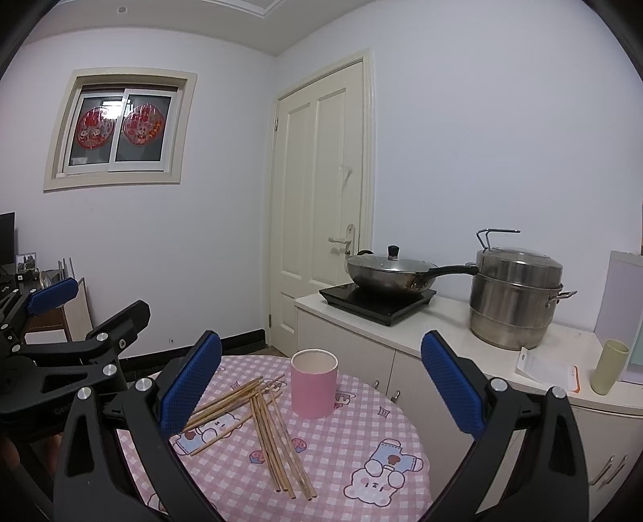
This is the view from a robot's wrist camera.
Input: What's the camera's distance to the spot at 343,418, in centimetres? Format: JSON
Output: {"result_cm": 38.4}
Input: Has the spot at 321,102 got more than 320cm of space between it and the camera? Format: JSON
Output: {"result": false}
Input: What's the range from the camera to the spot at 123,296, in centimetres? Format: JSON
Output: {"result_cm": 123.9}
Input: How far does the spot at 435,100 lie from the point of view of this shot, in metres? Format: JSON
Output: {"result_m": 0.838}
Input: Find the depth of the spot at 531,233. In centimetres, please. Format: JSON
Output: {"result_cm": 64.2}
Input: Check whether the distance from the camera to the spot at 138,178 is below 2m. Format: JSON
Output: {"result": true}
